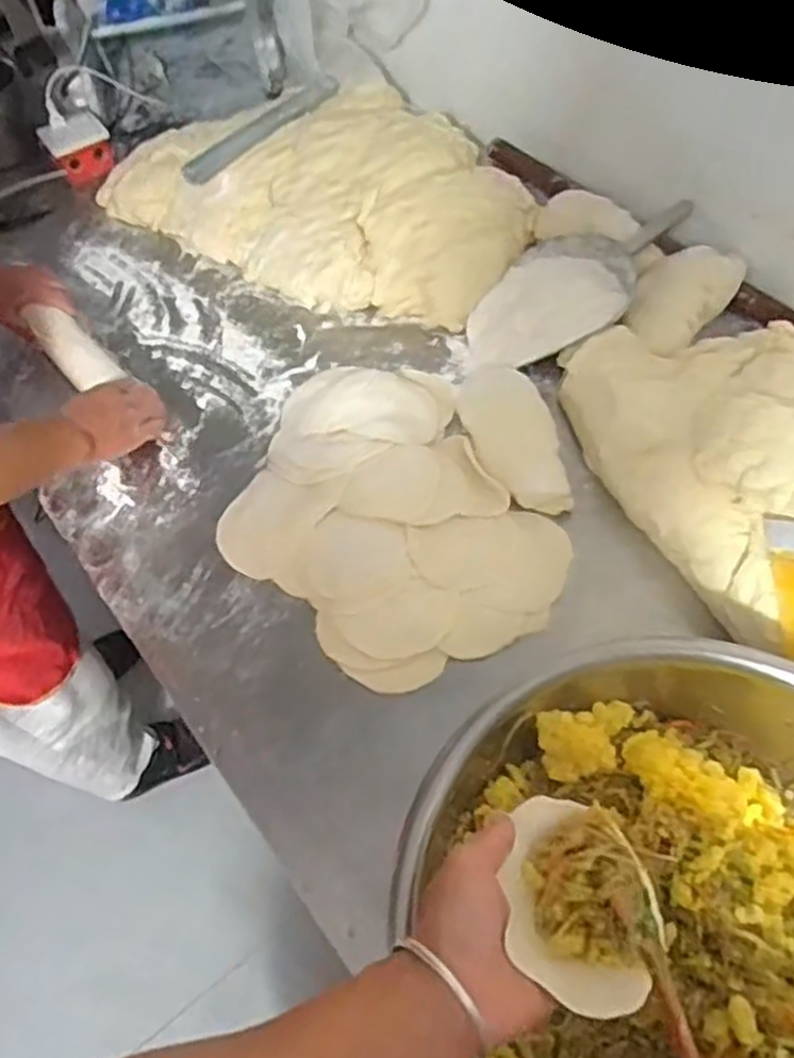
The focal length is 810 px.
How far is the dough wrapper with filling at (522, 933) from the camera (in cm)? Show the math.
Opposite edges: (530, 798), (614, 1020)
Physical span ≈ 13.0 cm
Apparent span = sqrt((614 - 530)^2 + (1020 - 798)^2) = 237 px
Distance = focal length * physical span / apparent span = 810 * 13.0 / 237 = 44.4 cm
